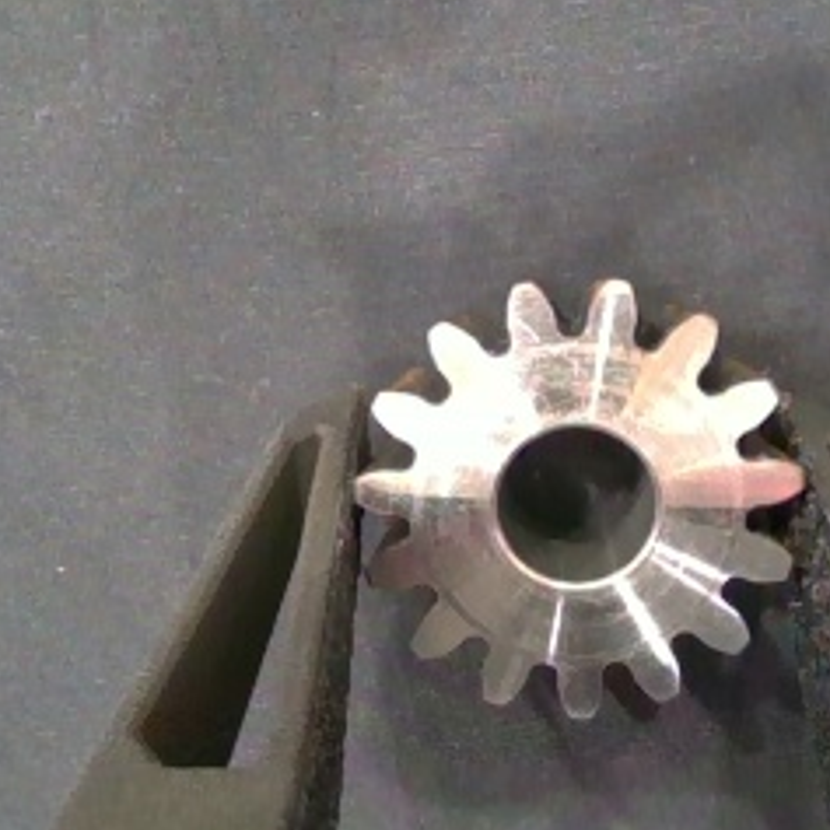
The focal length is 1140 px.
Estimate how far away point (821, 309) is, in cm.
12.4
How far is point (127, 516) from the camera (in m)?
0.133
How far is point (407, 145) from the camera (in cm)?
12.3
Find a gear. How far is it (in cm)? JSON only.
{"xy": [590, 590], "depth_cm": 10.6}
